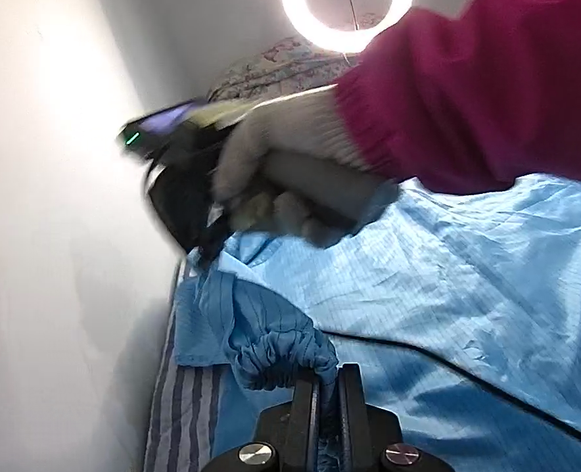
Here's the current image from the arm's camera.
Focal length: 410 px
how far away is the striped bed sheet seen at (173, 409) from the camera in this shot
Answer: Around 0.354 meters.
What's the z-distance of the large light-blue jacket seen at (554, 317) from the camera?
Answer: I'd say 0.275 meters.
What distance is the floral pillow seen at (271, 68) from the camera at?
Answer: Looks like 1.191 meters.
Give me the range from the camera to the spot at (113, 319).
Answer: I'd say 0.425 meters.
From the striped bed sheet seen at (173, 409), how far is the large light-blue jacket seen at (554, 317)?
Answer: They're about 0.356 meters apart.
Quick check: how far is the spot at (302, 302) from the floral pillow seen at (271, 68)?
Answer: Just about 0.967 meters.
